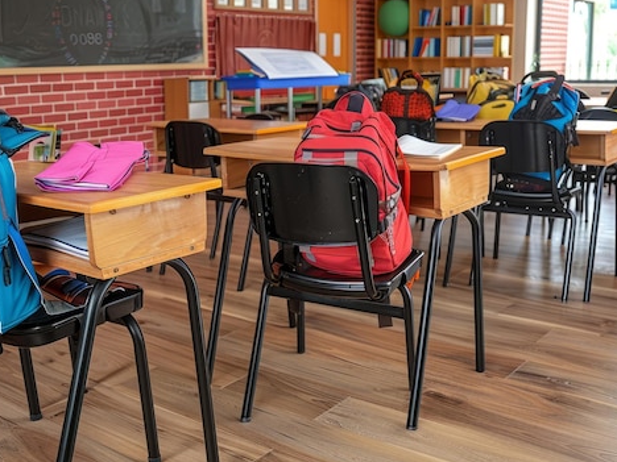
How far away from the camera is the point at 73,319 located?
196cm

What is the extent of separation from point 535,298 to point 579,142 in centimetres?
80

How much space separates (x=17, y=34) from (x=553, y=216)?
428 centimetres

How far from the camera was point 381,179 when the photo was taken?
7.19 feet

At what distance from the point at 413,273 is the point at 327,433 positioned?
21.6 inches

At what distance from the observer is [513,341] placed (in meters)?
3.18

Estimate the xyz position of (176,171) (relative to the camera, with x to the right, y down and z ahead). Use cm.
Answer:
(-81, -36, 490)

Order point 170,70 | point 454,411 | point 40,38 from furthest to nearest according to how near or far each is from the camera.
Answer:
point 170,70 > point 40,38 > point 454,411

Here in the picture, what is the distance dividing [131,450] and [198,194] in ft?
2.70

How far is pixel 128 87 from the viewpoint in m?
6.88

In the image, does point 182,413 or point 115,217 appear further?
point 182,413

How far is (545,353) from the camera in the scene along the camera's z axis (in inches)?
120

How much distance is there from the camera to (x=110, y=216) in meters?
1.81

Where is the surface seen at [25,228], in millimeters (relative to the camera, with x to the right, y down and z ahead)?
(-733, -7, 2084)

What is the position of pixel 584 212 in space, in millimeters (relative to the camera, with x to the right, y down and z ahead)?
(1879, -126, 5460)

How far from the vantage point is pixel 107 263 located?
182 cm

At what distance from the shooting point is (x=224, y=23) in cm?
760

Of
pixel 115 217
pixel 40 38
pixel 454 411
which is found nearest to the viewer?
pixel 115 217

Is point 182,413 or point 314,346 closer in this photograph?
point 182,413

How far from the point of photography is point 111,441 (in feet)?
7.86

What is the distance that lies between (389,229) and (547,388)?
898 mm

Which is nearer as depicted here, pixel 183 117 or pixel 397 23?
pixel 183 117

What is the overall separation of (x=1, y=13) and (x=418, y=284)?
388 cm
